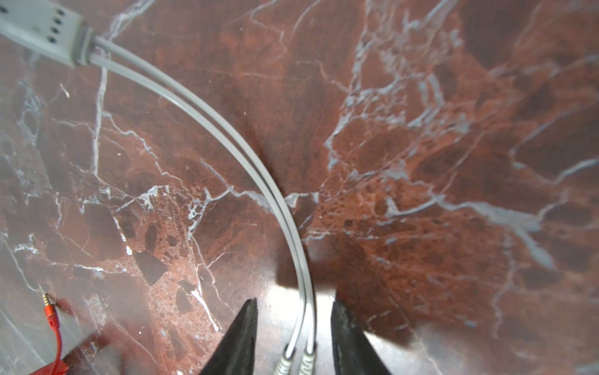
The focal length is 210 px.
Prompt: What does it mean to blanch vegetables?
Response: Boil briefly, then cool in ice water

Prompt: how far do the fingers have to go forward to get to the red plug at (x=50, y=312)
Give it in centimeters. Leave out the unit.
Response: 7.0

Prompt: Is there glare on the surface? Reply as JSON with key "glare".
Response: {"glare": true}

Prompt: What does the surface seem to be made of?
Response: Polished marble or similar stone

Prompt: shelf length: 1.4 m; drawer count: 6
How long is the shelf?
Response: 1.4 m

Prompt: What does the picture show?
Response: A pale double cable curves across a reddish-brown veined surface towards two dark gripper fingers, with a red cable and plug at the lower left.

